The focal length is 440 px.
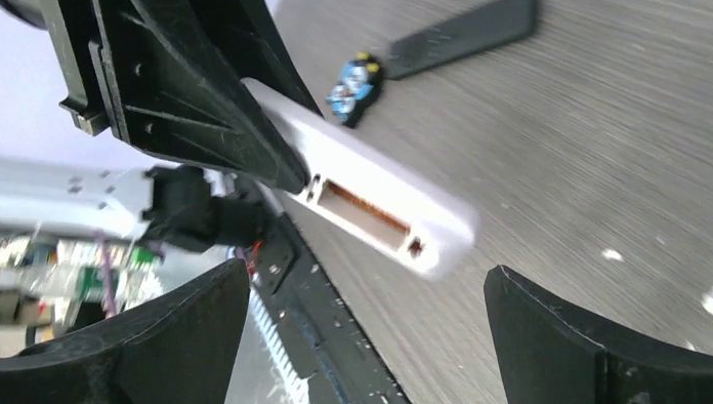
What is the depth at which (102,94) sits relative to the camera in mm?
185

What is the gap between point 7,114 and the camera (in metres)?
0.66

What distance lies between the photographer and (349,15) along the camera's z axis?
516 mm

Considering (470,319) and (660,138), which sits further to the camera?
(470,319)

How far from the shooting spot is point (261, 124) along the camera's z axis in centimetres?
18.5

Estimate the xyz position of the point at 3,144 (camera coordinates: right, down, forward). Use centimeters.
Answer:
(-52.1, -8.5, 67.4)

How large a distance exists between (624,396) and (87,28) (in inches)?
7.95

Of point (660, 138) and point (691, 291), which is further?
point (660, 138)

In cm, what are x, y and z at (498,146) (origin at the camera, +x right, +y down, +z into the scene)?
(10.8, -4.2, 33.4)

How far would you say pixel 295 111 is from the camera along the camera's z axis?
0.651 feet

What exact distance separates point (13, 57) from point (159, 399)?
0.73 metres

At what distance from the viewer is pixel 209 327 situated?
0.371 feet

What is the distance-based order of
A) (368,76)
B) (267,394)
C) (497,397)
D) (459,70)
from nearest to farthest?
(497,397), (459,70), (368,76), (267,394)

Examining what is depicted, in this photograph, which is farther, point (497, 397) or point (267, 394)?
point (267, 394)

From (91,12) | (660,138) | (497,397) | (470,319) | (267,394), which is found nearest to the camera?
(91,12)

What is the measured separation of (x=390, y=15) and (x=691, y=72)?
0.29 meters

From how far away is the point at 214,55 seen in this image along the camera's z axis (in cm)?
17.4

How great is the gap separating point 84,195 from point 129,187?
0.04 metres

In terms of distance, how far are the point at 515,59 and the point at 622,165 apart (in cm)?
11.9

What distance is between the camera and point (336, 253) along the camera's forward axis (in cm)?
46.0

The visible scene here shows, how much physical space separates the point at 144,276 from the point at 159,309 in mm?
810

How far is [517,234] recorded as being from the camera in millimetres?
310

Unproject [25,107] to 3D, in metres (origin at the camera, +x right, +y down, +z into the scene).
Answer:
(-0.481, -0.137, 0.664)
